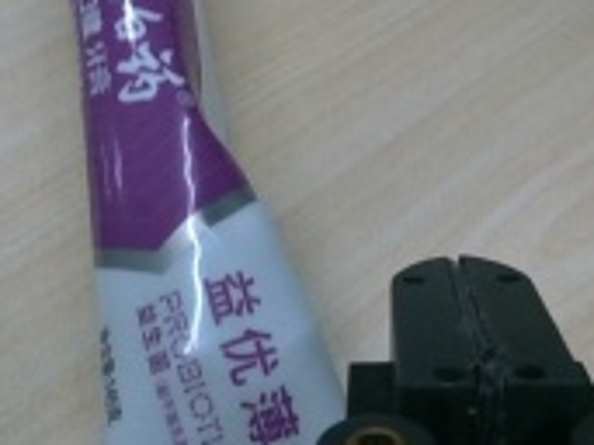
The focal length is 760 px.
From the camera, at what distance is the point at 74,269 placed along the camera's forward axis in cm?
15.6

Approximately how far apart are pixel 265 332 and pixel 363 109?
73 millimetres

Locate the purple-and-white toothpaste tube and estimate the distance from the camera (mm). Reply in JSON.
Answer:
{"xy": [165, 199], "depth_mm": 131}

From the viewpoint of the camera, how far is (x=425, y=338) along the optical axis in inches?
3.28

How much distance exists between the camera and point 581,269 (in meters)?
0.144

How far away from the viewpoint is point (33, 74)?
19.0cm

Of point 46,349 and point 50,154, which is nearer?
point 46,349

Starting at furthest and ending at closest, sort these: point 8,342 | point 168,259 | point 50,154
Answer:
1. point 50,154
2. point 8,342
3. point 168,259

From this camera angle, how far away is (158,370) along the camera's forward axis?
0.394ft

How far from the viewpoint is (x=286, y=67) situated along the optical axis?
0.603 ft

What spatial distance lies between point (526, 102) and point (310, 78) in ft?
0.166

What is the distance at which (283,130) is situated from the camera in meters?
0.173

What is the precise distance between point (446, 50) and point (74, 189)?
91 millimetres

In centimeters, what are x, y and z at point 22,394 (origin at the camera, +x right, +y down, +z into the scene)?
(-4.9, 3.1, 14.1)

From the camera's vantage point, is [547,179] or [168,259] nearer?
[168,259]

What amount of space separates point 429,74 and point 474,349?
4.34 inches

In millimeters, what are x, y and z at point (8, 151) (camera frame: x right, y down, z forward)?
(-62, -15, 176)

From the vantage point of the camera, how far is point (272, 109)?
17.7 cm
